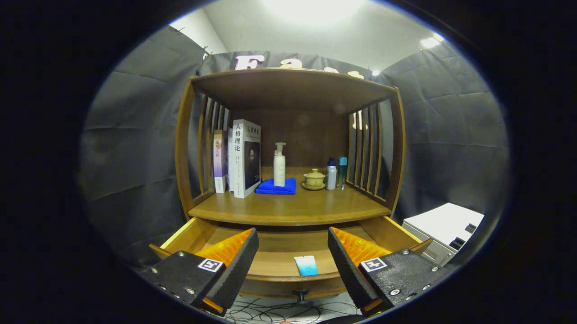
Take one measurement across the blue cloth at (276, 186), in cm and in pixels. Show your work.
Actual size: about 13.2 cm
Endpoints: (258, 186), (295, 186)
Apparent size = 295 - 258 = 37 px
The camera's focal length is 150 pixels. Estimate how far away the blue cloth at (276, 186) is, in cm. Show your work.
Distance = focal length * actual size / apparent size = 150 * 13.2 / 37 = 53.5 cm
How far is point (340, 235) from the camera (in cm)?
12.1
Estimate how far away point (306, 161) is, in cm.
65.2
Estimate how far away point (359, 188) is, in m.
0.525
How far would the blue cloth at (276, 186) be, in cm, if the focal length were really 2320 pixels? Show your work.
Distance = focal length * actual size / apparent size = 2320 * 13.2 / 37 = 827.7 cm
